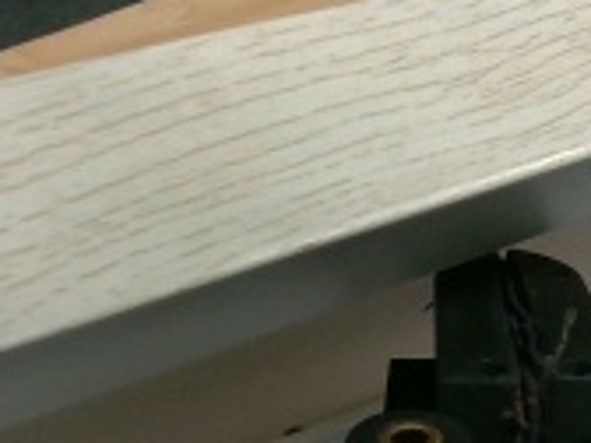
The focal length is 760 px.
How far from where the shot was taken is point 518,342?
0.084m

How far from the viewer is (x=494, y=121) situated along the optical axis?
98 mm

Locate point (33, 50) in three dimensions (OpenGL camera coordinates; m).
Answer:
(-0.133, 0.087, -0.433)

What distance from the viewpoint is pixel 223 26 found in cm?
44.6

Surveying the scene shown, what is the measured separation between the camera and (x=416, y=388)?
0.090 m

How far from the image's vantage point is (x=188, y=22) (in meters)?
0.450

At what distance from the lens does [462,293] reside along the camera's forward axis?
93 millimetres

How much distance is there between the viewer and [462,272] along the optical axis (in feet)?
0.323

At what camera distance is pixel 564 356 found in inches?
3.07

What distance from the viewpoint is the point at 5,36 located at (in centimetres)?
153.4

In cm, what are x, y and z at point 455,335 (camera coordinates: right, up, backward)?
(1.8, -1.3, -8.5)
